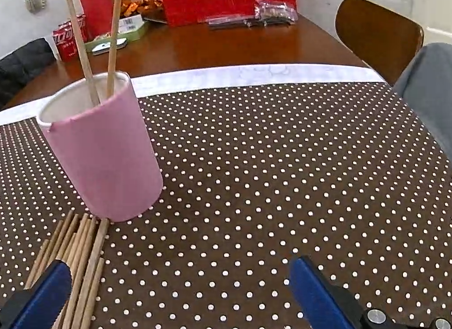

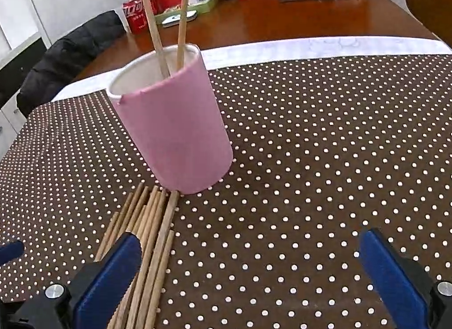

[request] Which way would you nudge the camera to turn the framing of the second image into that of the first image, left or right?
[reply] right
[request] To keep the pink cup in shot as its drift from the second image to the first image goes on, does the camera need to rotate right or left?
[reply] left
